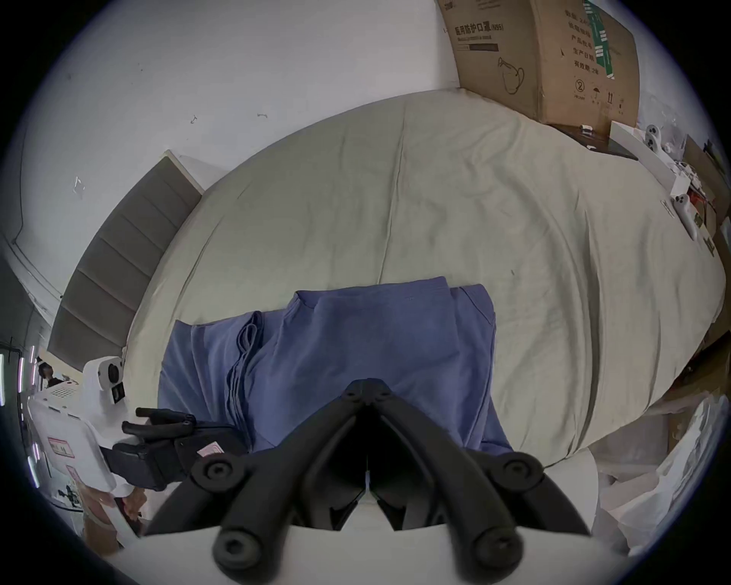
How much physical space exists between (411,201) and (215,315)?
0.34 meters

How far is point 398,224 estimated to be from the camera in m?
0.26

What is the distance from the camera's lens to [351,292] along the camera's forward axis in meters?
0.21

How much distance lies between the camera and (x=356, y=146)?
1.443ft

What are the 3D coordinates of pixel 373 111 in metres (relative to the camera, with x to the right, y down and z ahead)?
(0.029, -0.654, 0.604)

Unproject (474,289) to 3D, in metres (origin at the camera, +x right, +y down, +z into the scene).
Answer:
(0.097, -0.003, 0.176)

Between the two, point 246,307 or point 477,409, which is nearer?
point 477,409

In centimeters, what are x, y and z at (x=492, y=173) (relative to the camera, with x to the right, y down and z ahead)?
(18.9, -17.7, 25.4)

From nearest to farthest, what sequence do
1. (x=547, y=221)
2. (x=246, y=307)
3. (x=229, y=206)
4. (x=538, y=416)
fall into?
(x=538, y=416) → (x=547, y=221) → (x=246, y=307) → (x=229, y=206)

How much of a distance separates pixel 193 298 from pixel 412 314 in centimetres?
42.7

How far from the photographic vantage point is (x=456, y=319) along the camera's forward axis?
6.37 inches

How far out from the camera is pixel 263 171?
1.952ft

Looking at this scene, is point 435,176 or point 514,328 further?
point 435,176

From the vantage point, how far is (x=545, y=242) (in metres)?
0.18

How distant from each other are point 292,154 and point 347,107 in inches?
18.47

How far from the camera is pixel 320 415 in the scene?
0.07m

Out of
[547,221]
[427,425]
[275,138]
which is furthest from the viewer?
[275,138]

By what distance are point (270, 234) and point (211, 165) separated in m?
1.08

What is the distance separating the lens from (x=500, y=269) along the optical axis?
184mm

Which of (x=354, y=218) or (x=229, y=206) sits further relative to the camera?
(x=229, y=206)

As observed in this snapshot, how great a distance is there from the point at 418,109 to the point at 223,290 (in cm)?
71.6

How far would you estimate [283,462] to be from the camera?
0.151ft

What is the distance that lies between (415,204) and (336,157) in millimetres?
289
